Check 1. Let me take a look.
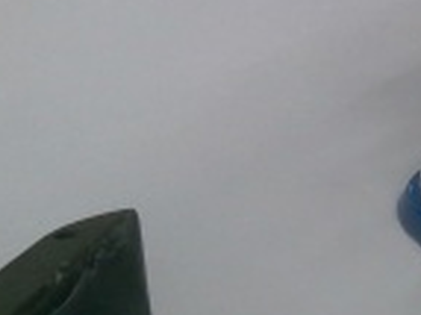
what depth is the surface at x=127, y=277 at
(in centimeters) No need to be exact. 9 cm.
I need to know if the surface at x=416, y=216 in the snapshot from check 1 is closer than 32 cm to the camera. Yes.
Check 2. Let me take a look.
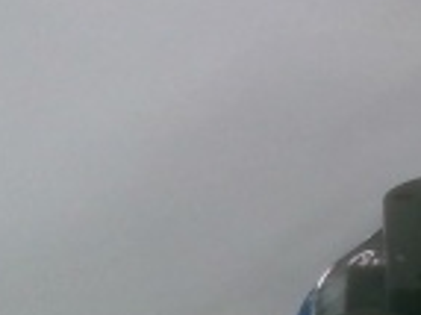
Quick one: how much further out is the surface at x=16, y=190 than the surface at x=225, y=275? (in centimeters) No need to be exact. 3 cm.
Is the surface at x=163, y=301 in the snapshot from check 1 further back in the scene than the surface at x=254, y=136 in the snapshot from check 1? No.
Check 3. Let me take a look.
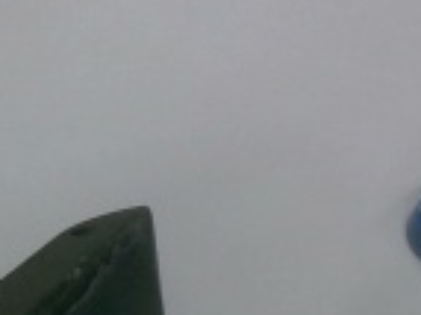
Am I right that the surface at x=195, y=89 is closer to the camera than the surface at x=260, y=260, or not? No.
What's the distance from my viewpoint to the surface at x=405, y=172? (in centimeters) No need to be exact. 22 cm.
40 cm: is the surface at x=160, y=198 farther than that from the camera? No.
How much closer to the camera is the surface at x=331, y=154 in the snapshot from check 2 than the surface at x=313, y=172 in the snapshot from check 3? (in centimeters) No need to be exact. 6 cm.
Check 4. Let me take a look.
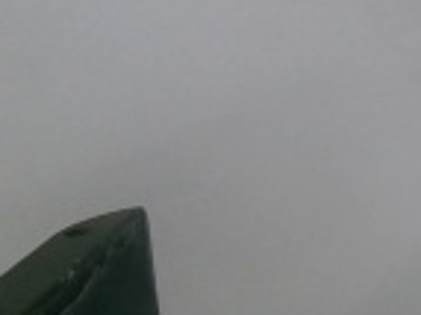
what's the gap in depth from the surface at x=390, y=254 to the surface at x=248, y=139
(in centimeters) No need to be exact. 3 cm.
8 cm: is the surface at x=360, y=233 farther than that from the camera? Yes.
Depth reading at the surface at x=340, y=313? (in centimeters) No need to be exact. 15 cm.
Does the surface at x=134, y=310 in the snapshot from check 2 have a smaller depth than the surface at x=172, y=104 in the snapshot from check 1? Yes.
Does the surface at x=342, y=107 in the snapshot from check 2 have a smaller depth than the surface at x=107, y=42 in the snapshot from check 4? Yes.
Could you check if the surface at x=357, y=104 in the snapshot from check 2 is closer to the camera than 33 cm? Yes.
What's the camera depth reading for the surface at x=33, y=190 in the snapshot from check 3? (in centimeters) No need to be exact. 23 cm.
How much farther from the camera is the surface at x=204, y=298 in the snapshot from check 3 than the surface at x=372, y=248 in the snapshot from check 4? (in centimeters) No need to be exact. 3 cm.
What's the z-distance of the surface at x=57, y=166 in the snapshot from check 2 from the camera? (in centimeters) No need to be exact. 18 cm.
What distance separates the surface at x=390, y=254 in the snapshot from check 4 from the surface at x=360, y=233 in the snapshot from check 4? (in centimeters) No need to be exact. 1 cm.
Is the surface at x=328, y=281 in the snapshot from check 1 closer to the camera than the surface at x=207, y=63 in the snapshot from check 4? Yes.
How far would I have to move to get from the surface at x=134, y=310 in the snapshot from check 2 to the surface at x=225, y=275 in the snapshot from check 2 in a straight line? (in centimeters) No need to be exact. 2 cm.
